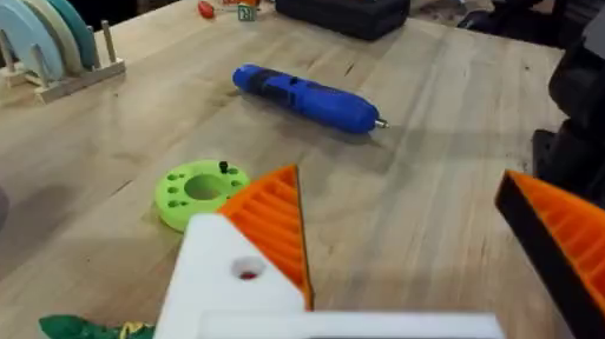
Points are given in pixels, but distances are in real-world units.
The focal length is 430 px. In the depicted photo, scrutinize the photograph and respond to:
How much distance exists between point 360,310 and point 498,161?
0.28m

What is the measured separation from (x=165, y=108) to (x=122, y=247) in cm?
23.4

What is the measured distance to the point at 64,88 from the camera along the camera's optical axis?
1.796ft

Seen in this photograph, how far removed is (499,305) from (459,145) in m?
0.23

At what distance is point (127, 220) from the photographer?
0.39 m

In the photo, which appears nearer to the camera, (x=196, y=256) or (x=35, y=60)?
(x=196, y=256)

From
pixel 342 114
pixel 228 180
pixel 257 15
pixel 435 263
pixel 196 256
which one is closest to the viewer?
pixel 196 256

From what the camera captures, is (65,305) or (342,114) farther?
(342,114)

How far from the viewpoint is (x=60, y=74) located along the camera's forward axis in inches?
21.02

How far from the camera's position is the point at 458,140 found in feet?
1.78

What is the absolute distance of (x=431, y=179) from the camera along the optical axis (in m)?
0.47

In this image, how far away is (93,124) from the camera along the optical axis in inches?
19.92

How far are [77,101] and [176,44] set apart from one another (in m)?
0.23

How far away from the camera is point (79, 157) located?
1.486 ft

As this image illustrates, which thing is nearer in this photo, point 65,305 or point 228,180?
point 65,305

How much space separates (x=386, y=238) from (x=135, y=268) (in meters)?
0.22

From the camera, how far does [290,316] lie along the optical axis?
10.4 centimetres

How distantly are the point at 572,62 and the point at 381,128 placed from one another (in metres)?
0.22

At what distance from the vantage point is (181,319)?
116mm

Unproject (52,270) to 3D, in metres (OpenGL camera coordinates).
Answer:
(-0.196, -0.079, -0.338)

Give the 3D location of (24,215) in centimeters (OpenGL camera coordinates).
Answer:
(-24.6, -4.1, -38.1)

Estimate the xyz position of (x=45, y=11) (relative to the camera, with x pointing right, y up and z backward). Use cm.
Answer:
(-30.5, 18.8, -50.6)

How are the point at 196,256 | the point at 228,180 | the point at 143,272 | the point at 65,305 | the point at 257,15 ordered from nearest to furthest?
the point at 196,256 → the point at 65,305 → the point at 143,272 → the point at 228,180 → the point at 257,15
